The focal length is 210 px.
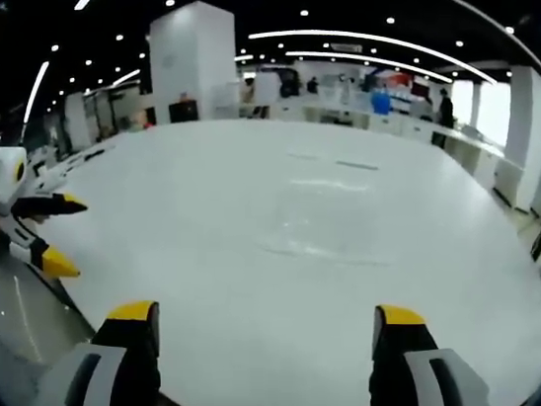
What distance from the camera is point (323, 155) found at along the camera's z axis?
1.959 ft

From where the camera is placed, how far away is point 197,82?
215.5 cm

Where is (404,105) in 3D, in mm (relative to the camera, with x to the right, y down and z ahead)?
(2716, -1974, 3247)

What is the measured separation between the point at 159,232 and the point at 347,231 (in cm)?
28.7

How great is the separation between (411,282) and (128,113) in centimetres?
563.5

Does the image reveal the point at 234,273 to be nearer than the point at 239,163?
Yes

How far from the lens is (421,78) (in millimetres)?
3706

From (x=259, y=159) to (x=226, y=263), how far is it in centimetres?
37.3

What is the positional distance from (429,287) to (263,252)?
22.5 centimetres

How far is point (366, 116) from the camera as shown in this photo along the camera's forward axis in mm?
2081

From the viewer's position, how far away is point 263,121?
115.9cm

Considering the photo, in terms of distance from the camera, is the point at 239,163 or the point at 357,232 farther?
the point at 239,163

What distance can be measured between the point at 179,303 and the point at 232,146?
1.906 ft

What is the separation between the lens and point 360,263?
238 millimetres

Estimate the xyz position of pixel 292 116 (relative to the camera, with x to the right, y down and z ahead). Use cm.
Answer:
(26.5, -101.9, 229.4)

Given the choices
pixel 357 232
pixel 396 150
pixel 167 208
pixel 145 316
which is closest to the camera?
pixel 145 316

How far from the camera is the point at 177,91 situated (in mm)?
2296

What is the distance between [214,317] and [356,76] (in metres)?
5.840

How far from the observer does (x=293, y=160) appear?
0.552 m

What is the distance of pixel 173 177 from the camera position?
479mm

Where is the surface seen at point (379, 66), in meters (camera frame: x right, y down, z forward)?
(2.855, -3.529, 4.015)

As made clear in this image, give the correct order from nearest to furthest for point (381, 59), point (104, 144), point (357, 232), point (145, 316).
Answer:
point (145, 316) < point (357, 232) < point (104, 144) < point (381, 59)

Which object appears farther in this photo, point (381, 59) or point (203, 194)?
point (381, 59)
